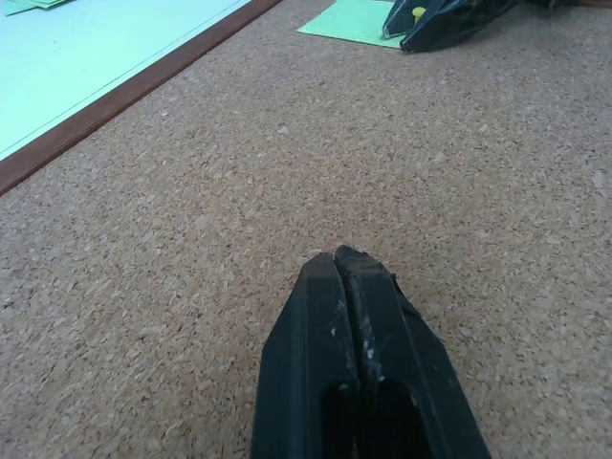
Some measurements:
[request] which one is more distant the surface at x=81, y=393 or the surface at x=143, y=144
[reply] The surface at x=143, y=144.
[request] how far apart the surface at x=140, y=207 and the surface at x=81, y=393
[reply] About 6.3 centimetres.
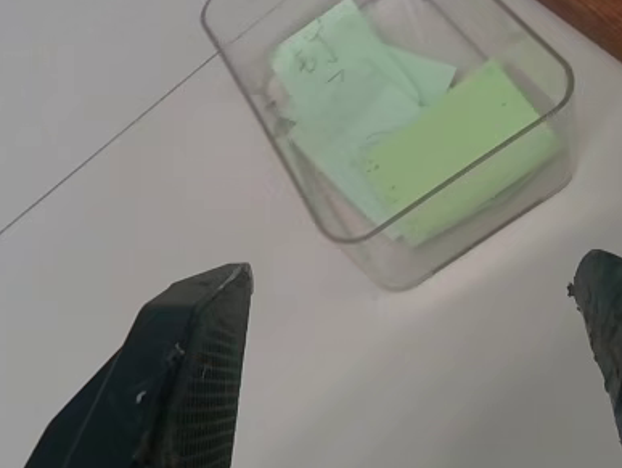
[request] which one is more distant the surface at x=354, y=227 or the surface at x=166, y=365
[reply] The surface at x=354, y=227.
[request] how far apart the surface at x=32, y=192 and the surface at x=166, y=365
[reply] About 33.8 centimetres.
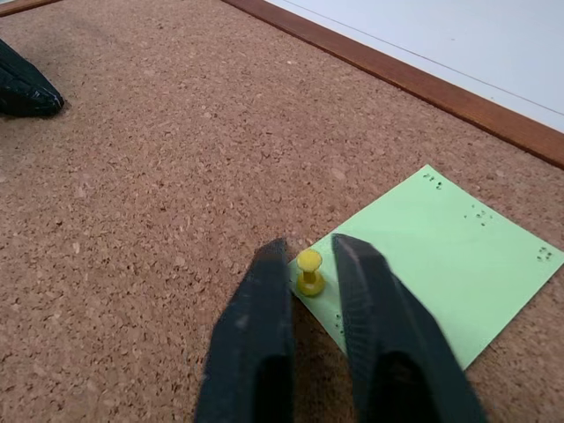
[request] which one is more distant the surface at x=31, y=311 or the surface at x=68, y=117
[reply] The surface at x=68, y=117.
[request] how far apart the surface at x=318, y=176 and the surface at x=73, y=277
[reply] About 8.9 centimetres.
